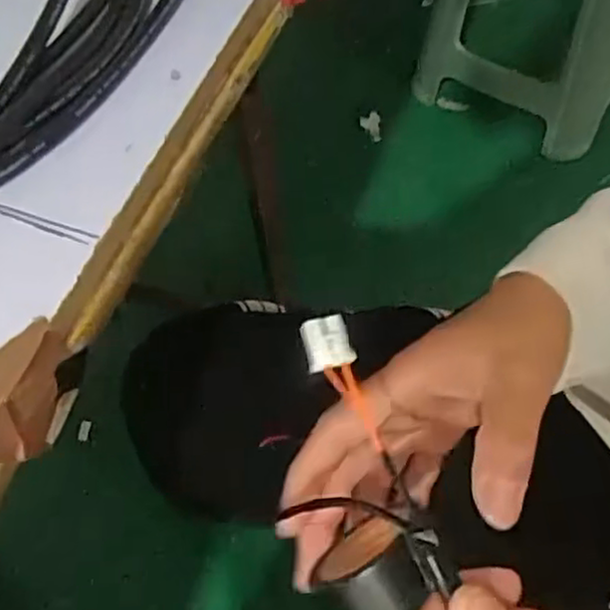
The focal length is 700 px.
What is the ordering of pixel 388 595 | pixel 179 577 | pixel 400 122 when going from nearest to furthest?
1. pixel 388 595
2. pixel 179 577
3. pixel 400 122

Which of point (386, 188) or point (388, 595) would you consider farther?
point (386, 188)

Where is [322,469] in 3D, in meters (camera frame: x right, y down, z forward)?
(0.007, 0.064, 0.287)

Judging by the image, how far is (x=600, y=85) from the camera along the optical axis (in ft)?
3.88

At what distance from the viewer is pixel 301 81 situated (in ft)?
4.27

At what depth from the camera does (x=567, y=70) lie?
1127 millimetres

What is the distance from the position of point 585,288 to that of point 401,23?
1.16 metres

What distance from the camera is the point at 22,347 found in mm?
263

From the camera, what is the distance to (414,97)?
1.31 m

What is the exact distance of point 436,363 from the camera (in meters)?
0.29

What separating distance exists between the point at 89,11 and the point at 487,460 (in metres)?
0.27

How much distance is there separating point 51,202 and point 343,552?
183 mm

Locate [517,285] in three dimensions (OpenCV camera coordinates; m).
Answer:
(0.096, -0.010, 0.315)

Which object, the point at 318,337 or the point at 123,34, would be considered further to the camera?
the point at 123,34

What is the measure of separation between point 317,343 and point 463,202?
1.20 m

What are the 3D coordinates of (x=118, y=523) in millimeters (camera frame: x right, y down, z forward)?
(-211, 246, 840)

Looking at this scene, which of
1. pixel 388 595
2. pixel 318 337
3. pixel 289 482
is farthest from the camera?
pixel 289 482

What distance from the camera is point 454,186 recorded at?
138.6 centimetres

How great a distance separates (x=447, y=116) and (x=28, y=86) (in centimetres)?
113.0

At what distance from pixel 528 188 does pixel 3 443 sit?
1271 millimetres

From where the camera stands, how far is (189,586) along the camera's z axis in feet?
2.91

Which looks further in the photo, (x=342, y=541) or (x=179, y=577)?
(x=179, y=577)

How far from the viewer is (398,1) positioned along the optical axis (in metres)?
1.29
